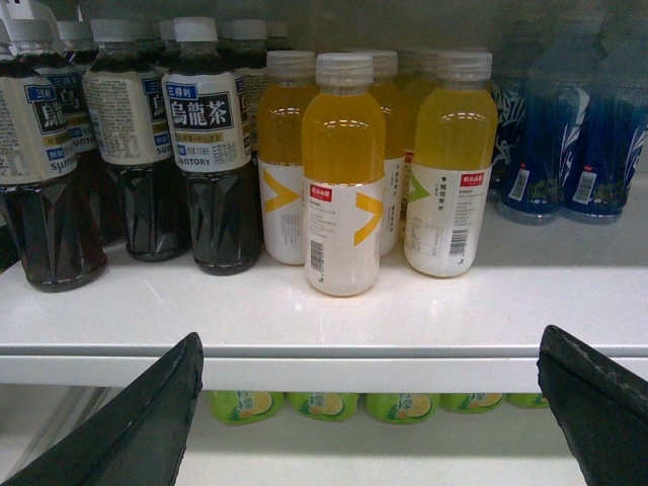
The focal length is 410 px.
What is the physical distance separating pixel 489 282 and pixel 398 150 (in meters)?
0.145

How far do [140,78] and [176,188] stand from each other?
9.6 centimetres

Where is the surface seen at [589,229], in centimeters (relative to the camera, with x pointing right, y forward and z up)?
(29.9, 46.4, 2.8)

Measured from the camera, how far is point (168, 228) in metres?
0.381

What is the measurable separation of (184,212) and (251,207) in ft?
0.247

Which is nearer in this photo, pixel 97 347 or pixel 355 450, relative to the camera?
pixel 97 347

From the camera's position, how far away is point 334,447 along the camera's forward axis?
0.493 meters

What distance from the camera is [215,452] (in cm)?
49.1

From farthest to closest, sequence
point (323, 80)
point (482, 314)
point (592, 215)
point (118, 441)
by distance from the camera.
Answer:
point (592, 215)
point (482, 314)
point (323, 80)
point (118, 441)

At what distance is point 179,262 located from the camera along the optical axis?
389mm

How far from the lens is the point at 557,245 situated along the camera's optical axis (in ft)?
1.413

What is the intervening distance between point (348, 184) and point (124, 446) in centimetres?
24.3

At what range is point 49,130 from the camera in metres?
0.299

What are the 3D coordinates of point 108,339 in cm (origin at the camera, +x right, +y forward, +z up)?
(-16.8, 30.1, -6.5)

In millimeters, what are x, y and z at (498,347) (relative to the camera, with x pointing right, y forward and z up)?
(122, 295, -69)

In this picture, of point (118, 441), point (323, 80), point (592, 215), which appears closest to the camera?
point (118, 441)

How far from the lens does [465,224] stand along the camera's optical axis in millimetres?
338

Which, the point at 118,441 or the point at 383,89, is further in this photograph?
the point at 383,89

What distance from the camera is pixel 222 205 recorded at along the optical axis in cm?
33.8

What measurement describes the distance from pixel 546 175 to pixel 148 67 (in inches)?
16.27

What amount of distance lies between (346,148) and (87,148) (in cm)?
23.9

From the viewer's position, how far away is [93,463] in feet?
0.196

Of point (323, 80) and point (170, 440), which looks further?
point (323, 80)
